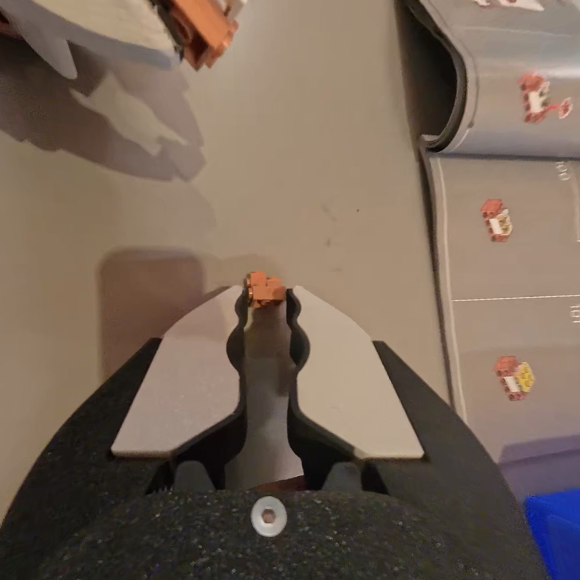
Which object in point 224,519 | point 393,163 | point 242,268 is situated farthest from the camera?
point 393,163

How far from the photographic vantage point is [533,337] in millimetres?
193

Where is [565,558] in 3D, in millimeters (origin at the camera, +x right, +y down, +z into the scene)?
(125, 124, 138)

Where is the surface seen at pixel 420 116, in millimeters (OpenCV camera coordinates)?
(80, -109, 205)

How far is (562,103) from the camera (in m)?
0.179

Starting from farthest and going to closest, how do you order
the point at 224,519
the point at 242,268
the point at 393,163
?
the point at 393,163 → the point at 242,268 → the point at 224,519

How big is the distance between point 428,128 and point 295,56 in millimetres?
93

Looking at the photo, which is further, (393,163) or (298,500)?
(393,163)

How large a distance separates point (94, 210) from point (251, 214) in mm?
78

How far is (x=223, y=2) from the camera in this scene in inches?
2.70

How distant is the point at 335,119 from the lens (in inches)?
7.41

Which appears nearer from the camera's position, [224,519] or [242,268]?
[224,519]

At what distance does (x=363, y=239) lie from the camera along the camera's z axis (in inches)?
7.02

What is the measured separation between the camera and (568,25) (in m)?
0.209

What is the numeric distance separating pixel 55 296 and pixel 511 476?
0.859 ft

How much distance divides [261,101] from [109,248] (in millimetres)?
118

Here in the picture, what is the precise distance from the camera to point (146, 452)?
2.28 inches

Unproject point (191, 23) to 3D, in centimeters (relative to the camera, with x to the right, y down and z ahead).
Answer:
(-2.3, -6.0, 7.0)

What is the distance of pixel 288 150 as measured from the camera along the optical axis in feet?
0.579

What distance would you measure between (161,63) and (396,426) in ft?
0.337

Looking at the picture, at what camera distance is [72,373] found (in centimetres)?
12.6

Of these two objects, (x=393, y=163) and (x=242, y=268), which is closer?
(x=242, y=268)

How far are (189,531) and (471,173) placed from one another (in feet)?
0.737
